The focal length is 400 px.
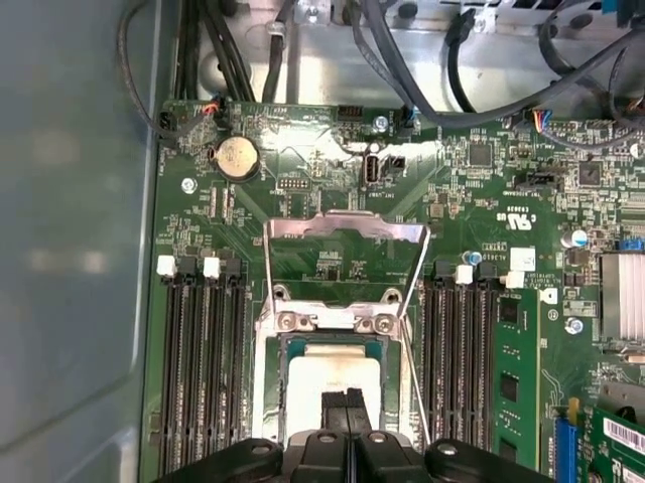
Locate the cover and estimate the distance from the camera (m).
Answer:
[348,224], 0.143 m

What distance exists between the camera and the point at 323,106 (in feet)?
0.67

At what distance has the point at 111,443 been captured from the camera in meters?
0.17

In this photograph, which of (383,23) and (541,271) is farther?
(541,271)

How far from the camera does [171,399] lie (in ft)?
0.62

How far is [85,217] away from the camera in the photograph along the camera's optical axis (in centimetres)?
14.0

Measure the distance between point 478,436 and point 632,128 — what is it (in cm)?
16.8

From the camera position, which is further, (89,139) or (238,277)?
(238,277)

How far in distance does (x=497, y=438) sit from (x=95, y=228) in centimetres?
19.6

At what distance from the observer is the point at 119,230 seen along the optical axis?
166 millimetres

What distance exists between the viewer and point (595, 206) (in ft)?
0.67

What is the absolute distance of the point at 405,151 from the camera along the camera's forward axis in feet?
0.67

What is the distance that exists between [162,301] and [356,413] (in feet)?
0.35

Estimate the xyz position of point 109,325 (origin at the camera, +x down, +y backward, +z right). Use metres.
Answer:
(0.032, -0.160, -0.085)

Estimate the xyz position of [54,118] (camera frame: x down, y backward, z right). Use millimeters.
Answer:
(-39, -121, -81)

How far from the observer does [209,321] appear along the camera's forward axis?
7.51 inches

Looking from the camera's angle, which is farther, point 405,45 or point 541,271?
point 405,45
